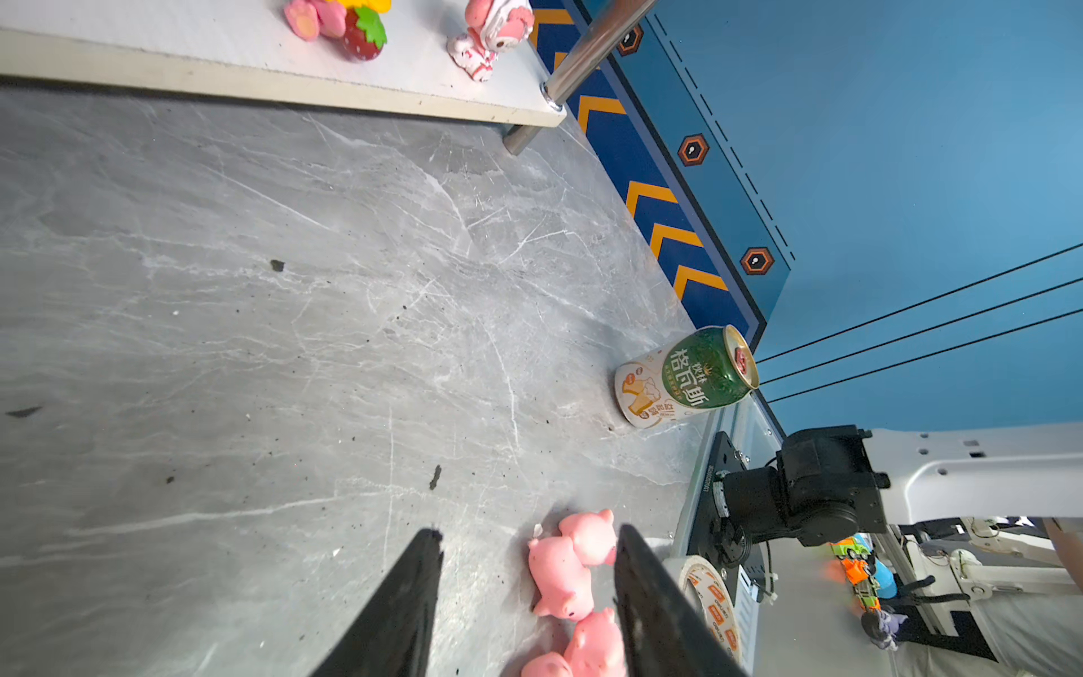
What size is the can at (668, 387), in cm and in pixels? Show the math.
True size: about 12.2 cm
Edge pixels: (621, 409), (750, 350)
Apparent size = sqrt((750 - 621)^2 + (409 - 350)^2) = 142 px
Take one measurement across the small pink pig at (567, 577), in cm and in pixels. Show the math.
True size: about 3.3 cm
Edge pixels: (535, 581), (590, 575)
Apparent size = sqrt((590 - 535)^2 + (581 - 575)^2) = 55 px
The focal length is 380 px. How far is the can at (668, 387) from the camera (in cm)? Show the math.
Distance from the camera = focal length * true size / apparent size = 380 * 12.2 / 142 = 32.6 cm
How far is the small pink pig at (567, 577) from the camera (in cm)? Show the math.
Distance from the camera = focal length * true size / apparent size = 380 * 3.3 / 55 = 22.8 cm
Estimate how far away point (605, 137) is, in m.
0.671
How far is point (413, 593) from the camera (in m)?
0.073
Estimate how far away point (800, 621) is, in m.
0.471
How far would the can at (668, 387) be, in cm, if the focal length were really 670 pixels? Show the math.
Distance from the camera = focal length * true size / apparent size = 670 * 12.2 / 142 = 57.6 cm
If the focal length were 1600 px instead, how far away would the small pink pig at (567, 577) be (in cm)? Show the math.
Distance from the camera = focal length * true size / apparent size = 1600 * 3.3 / 55 = 96.0 cm
